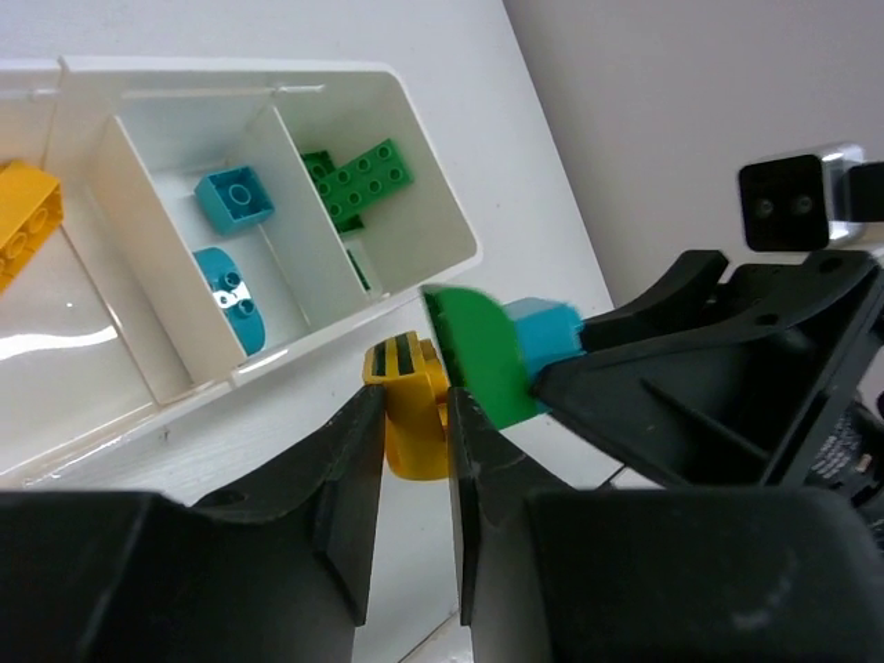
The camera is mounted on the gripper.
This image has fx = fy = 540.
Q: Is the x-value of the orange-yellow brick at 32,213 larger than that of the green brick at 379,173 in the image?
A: no
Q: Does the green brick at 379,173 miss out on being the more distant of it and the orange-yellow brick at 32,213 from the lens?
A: no
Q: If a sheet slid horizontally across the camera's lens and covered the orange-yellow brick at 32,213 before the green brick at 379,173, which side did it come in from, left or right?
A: left
